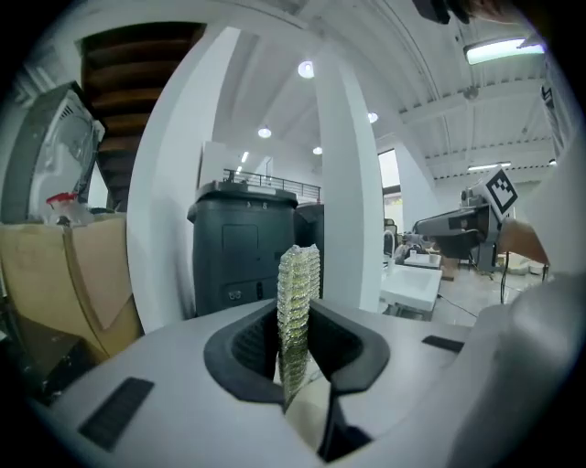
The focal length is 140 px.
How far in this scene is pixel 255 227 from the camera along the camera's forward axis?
637mm

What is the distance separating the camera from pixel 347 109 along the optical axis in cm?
57.6

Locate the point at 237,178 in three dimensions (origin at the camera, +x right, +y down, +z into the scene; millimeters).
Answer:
(-2375, -2322, 5646)

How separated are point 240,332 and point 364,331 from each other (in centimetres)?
6.8

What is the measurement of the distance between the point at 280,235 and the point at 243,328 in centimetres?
64.7

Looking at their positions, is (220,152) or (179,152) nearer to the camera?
(179,152)

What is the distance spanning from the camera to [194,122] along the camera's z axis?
29.26 inches

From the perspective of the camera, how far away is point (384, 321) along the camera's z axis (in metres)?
0.063

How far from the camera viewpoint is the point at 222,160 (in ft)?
4.997

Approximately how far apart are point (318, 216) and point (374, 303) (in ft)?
2.187

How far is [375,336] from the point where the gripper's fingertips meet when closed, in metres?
0.066

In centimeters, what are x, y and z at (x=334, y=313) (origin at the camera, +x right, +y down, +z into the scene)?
(2.7, 5.3, 7.9)

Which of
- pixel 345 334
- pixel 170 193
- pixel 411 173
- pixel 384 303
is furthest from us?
pixel 411 173

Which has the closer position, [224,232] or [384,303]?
[224,232]

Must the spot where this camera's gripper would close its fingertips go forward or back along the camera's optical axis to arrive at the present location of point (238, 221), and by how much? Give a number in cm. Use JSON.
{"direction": "forward", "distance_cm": 48.7}

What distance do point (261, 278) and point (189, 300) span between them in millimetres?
730

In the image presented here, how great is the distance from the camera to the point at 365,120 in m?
0.634

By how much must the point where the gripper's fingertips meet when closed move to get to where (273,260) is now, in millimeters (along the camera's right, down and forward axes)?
(-101, 95, 572)

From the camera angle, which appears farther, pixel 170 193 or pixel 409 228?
pixel 409 228

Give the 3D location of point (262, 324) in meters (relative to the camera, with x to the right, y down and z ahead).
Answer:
(-0.020, 0.062, 0.082)

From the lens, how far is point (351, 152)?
0.591m

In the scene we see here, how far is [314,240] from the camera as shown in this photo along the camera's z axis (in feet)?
3.404

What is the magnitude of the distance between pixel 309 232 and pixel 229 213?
0.641 meters

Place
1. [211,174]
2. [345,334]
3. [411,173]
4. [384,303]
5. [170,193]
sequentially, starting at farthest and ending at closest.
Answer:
1. [411,173]
2. [211,174]
3. [384,303]
4. [170,193]
5. [345,334]

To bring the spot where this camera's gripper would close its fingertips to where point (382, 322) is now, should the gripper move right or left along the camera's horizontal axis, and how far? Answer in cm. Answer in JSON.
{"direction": "right", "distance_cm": 4.4}

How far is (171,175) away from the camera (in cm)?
52.5

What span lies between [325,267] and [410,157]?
564.3 centimetres
